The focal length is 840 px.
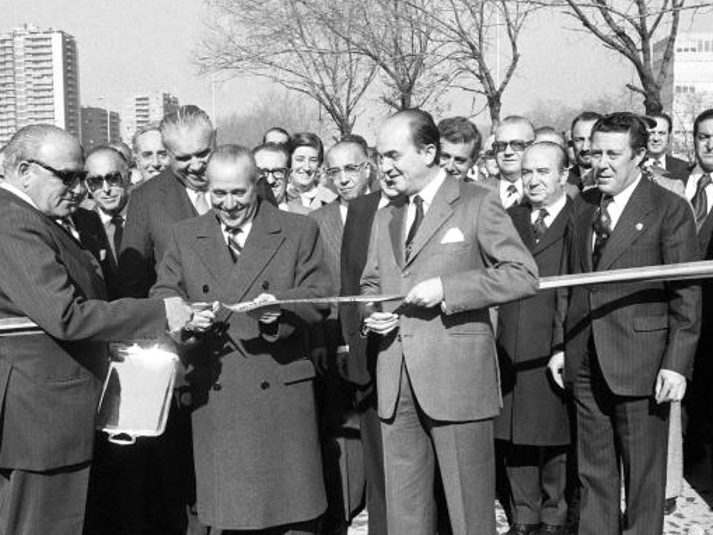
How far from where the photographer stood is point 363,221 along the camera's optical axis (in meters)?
5.03

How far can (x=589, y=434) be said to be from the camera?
455cm

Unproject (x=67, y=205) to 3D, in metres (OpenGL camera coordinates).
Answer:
(-1.21, 0.26, -3.45)

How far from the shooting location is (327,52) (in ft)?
53.4

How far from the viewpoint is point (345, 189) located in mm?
5911

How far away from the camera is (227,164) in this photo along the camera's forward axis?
379 cm

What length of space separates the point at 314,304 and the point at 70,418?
122 cm

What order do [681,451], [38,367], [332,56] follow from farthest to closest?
[332,56], [681,451], [38,367]

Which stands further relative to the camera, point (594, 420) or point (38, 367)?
point (594, 420)

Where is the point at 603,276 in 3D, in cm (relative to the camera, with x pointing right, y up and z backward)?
(119, -5, -421)

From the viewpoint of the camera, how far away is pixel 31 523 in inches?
131

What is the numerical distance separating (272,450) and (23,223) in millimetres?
1514

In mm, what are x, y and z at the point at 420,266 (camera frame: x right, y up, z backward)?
(292, 2, -3896)

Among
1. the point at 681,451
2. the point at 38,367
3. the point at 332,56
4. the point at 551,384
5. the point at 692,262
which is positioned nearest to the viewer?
the point at 38,367

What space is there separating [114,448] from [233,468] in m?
1.30

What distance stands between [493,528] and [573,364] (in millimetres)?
1077

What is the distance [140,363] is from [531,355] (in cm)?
253

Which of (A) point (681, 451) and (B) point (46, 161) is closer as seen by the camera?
(B) point (46, 161)

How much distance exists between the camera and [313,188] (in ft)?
25.0

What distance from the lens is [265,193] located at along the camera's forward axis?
5.47 meters

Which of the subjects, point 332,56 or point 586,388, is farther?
point 332,56

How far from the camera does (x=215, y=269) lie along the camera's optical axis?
12.9 ft

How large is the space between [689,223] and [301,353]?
2059 mm
